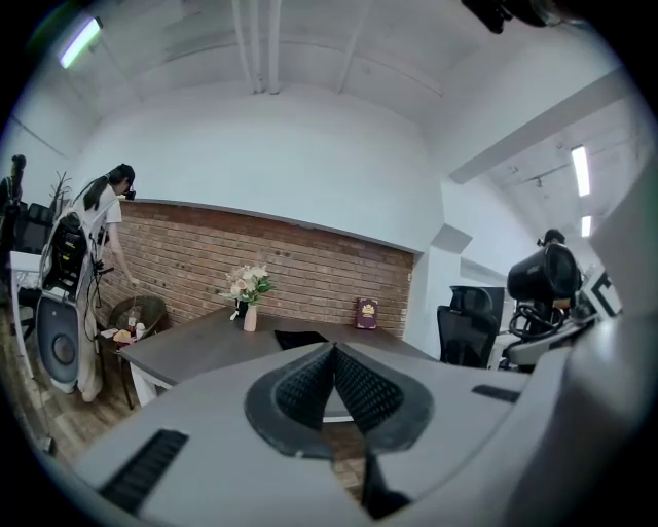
Roughly how much farther back than the spot at <249, 166> is the spot at <418, 199>? Report lengths in millimeters. 261
Tell me the distance from the viewpoint to the spot at <337, 353>. Report lengths in millimeters. 97
Taking depth into account, what's the distance between the spot at <467, 306> and the spot at <337, 353>? Report lengths in millimeters. 1085
Taking 400 millimetres as the threshold, is the spot at <467, 306> beyond it from the camera? (Y/N) Y
How far away does the spot at <367, 242> sit from the point where this was shot? Report lengths in millimeters. 1228
i need the depth for the spot at <402, 252>
Report lengths in millimeters. 1286
Give the depth of the spot at <241, 261> relative to the camera. Report lengths in millimeters. 1024
